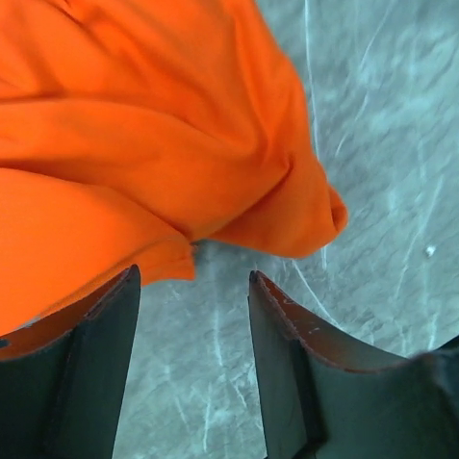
[request] Give me the fingertip distance to the orange cloth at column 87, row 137. (Unit: centimeters) Format: JSON
[reply] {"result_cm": 9.7}
